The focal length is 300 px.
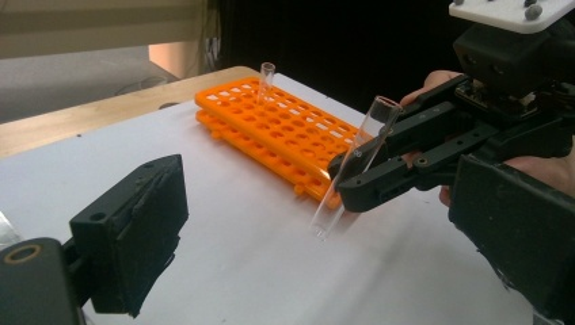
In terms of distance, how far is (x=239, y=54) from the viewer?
1433 mm

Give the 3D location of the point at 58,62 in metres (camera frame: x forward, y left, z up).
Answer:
(1.860, 1.455, 0.637)

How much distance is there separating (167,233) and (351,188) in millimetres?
104

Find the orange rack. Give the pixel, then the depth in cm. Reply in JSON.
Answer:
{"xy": [278, 127], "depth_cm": 35.9}

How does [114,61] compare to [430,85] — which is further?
[114,61]

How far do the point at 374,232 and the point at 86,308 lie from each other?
266 millimetres

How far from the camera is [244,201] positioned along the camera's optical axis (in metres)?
0.322

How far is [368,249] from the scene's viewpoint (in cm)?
30.1

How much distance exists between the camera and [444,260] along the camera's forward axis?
1.008ft

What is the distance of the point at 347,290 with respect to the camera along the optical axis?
0.856ft

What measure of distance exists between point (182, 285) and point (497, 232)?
0.227 m

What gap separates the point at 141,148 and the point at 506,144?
357 mm

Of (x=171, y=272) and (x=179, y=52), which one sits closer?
(x=171, y=272)

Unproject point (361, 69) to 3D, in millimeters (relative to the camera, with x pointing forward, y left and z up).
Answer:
(1147, -289, 364)

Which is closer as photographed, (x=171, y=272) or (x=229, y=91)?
(x=171, y=272)

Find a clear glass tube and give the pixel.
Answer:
[353, 165]

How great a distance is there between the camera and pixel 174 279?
9.38 inches

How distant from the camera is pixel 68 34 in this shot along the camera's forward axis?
4.133ft

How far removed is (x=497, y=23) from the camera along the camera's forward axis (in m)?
0.136
